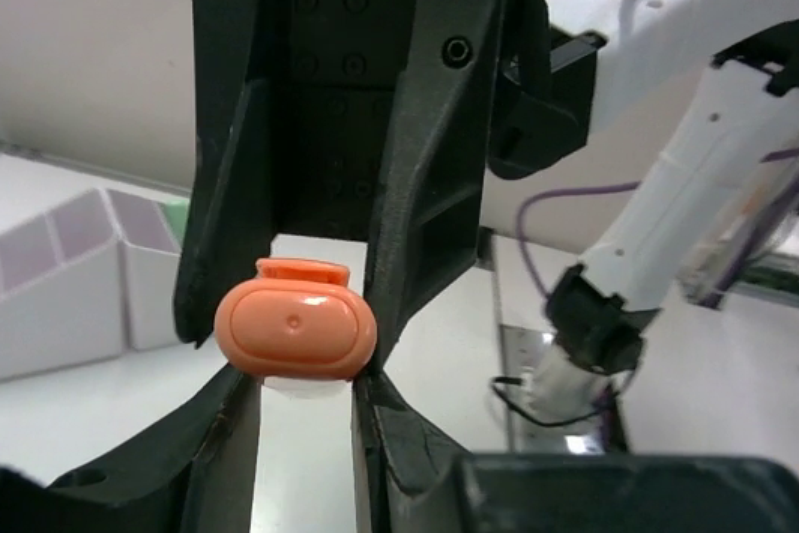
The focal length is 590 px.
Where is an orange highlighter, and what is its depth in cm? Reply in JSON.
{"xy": [290, 322], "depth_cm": 10.8}
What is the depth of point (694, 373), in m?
0.697
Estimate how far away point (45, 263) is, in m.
0.492
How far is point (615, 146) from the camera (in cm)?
74.4
